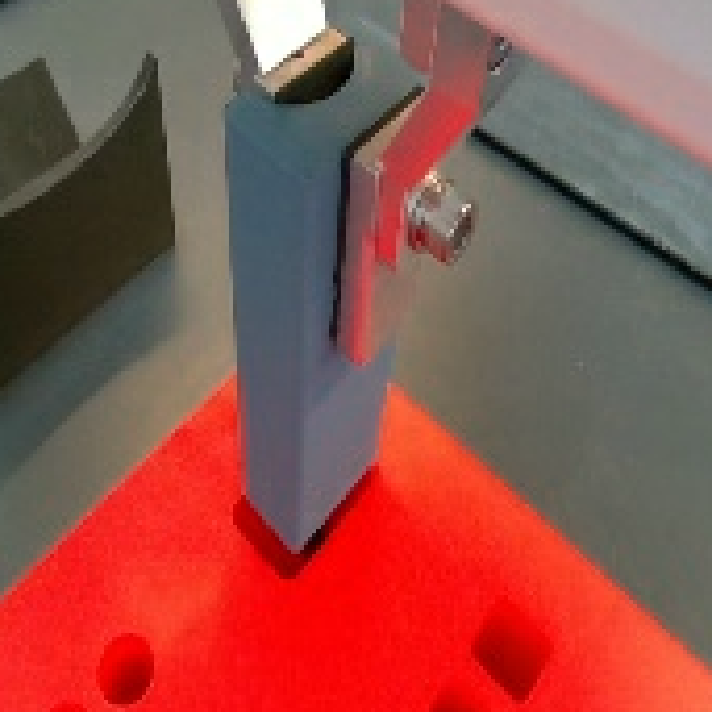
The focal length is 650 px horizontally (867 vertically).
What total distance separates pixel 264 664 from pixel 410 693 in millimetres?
39

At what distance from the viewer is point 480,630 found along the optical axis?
0.190 m

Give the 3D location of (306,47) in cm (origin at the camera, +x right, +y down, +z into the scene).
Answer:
(-1.0, -4.5, 13.2)

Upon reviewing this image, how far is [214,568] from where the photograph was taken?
185 mm

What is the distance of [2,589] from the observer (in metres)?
0.224

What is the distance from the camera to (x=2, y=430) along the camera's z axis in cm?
25.9

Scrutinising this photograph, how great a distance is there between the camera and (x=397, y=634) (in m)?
0.180

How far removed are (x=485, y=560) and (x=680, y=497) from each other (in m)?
0.127

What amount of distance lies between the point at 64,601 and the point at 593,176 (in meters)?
0.314

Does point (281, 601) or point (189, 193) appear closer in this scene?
point (281, 601)

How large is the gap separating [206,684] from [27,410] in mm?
150

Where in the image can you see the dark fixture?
[6,235]

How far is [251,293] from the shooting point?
0.460 feet

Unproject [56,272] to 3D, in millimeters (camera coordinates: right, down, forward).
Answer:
(-130, -27, 273)

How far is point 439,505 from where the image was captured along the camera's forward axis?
0.204m

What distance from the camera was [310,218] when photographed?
0.390 ft

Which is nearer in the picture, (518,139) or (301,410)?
(301,410)

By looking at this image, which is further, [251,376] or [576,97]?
[576,97]
